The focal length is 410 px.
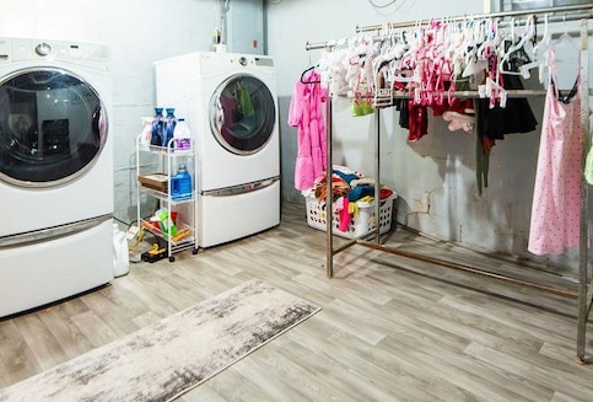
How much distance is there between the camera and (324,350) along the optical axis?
6.58 ft

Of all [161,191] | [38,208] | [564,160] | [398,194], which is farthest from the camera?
[398,194]

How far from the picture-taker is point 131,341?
209 cm

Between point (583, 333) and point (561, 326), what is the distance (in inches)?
12.4

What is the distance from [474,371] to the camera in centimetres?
185

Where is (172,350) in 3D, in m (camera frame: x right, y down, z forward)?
(-0.59, 0.71, 2.00)

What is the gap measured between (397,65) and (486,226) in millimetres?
1597

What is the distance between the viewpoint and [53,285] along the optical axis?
2387 millimetres

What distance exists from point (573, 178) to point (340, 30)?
250 cm

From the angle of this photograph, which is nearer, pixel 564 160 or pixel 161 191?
pixel 564 160

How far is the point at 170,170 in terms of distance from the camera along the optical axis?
3.01 meters

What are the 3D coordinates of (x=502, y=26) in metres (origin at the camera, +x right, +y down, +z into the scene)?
(1.33, -1.13, 2.64)

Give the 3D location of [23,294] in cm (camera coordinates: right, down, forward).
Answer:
(-150, 51, 228)

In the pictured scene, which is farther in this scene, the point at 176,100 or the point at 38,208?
the point at 176,100

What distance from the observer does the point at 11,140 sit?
7.12ft

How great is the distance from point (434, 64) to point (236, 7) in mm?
2830

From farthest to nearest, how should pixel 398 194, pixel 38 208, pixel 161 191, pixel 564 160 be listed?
pixel 398 194
pixel 161 191
pixel 38 208
pixel 564 160

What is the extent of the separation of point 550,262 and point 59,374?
302 cm

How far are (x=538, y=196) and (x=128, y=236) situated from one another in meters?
2.92

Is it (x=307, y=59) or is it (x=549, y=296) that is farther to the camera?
(x=307, y=59)

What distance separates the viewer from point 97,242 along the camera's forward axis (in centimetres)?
254

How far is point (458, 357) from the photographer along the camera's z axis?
6.41ft

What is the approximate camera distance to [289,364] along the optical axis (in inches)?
75.1
